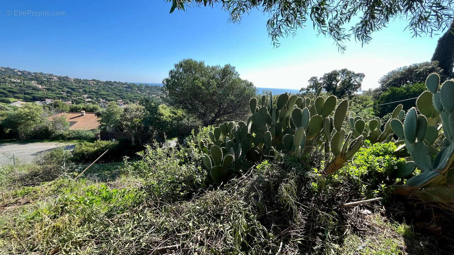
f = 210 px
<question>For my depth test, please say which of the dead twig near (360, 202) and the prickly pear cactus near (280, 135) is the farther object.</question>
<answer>The prickly pear cactus</answer>
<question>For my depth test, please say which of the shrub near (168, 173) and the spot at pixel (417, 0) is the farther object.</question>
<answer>The spot at pixel (417, 0)</answer>
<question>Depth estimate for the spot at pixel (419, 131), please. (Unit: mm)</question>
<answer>3495 millimeters</answer>
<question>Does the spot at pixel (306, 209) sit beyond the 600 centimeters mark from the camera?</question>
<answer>No</answer>
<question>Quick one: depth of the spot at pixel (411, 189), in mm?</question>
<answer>3471 millimeters</answer>
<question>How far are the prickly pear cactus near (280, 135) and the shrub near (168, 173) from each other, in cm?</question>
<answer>234.9 centimeters</answer>
